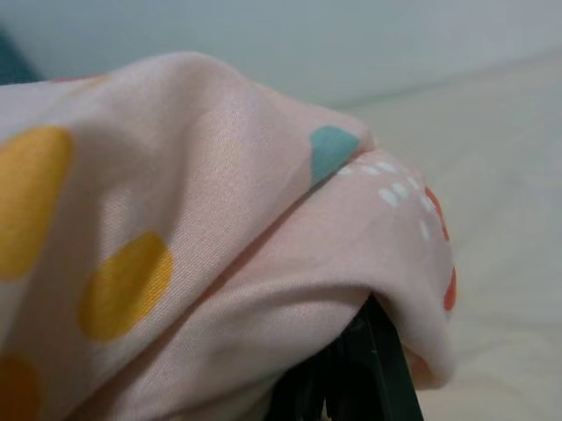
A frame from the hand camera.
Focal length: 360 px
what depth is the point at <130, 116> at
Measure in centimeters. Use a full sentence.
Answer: The image puts the point at <130, 116> at a depth of 6.2 cm.
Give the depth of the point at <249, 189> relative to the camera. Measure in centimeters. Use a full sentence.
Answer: The image puts the point at <249, 189> at a depth of 6.5 cm.
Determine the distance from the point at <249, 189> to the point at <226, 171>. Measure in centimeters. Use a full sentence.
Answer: The distance separating the point at <249, 189> and the point at <226, 171> is roughly 0.5 cm.
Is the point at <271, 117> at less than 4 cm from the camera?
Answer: no
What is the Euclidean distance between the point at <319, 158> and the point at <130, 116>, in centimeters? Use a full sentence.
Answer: Measured in 3D, the distance from the point at <319, 158> to the point at <130, 116> is 4.1 cm.
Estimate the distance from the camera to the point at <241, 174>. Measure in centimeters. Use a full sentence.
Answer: The distance from the camera to the point at <241, 174> is 6.5 cm.
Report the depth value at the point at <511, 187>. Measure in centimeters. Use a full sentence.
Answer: Seen from the camera, the point at <511, 187> lies at a depth of 53.5 cm.
